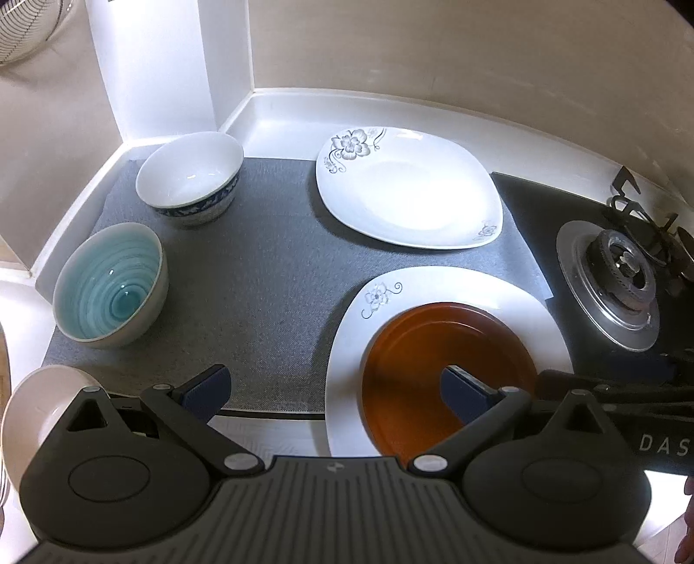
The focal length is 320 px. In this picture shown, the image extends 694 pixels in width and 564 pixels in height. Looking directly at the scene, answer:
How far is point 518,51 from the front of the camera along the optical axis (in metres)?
0.410

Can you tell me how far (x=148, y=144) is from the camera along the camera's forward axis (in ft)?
1.374

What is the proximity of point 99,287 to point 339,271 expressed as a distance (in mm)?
271

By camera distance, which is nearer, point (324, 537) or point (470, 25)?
point (324, 537)

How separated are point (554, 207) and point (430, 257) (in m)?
0.283

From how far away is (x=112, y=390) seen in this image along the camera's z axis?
0.246 m

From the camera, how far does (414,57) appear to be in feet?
1.516

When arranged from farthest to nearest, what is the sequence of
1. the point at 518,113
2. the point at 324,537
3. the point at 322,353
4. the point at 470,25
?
1. the point at 518,113
2. the point at 470,25
3. the point at 322,353
4. the point at 324,537

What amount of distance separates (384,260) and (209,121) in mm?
338

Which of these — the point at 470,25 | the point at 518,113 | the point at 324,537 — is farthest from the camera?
the point at 518,113

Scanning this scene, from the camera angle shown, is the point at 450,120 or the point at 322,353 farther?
the point at 450,120

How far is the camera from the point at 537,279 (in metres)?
0.354

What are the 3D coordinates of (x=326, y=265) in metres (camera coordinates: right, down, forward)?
(-0.017, -0.029, 0.339)

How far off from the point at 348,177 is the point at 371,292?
201 millimetres

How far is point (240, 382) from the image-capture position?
26.4 cm

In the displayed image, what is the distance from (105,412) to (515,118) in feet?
2.429

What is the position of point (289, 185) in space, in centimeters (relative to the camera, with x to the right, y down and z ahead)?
(-7.0, -14.0, 40.8)

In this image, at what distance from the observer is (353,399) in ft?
0.804

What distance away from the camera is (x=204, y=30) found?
29.6cm

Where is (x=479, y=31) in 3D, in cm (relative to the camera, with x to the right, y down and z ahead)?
(24.0, -45.9, 39.5)

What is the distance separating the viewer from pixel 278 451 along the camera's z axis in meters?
0.240

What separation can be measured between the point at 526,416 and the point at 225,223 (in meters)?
0.368

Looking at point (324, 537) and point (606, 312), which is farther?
point (606, 312)
